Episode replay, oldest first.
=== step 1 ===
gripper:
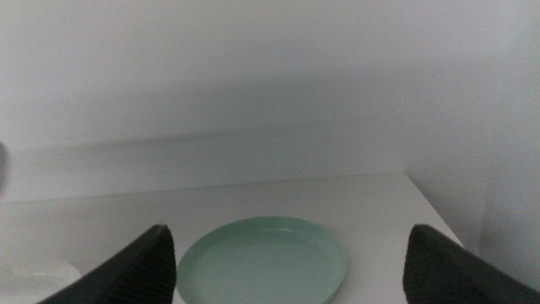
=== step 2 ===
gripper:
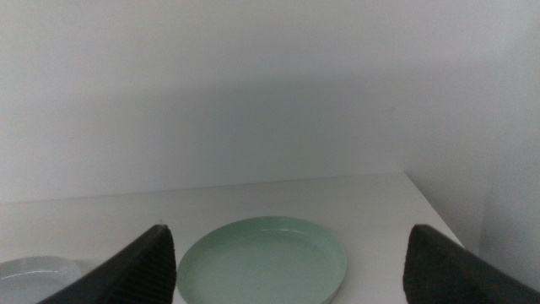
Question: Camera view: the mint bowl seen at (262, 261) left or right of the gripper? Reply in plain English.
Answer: I'd say left.

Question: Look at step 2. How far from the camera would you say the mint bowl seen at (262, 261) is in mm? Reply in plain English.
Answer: The depth is 455 mm.

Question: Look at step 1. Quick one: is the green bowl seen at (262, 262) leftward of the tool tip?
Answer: yes

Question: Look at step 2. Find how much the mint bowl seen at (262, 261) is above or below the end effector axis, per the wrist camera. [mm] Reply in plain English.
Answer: It's 210 mm down.

